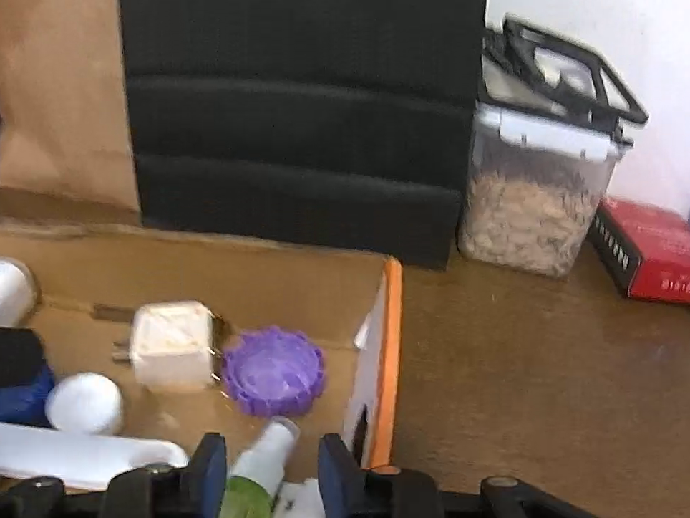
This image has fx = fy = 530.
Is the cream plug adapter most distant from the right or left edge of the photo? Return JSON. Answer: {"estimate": "right"}
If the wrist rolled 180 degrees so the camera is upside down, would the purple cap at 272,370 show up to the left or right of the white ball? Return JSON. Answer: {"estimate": "left"}
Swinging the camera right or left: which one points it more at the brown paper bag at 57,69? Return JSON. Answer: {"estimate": "left"}
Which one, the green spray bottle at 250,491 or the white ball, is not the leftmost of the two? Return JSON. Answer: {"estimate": "the green spray bottle"}
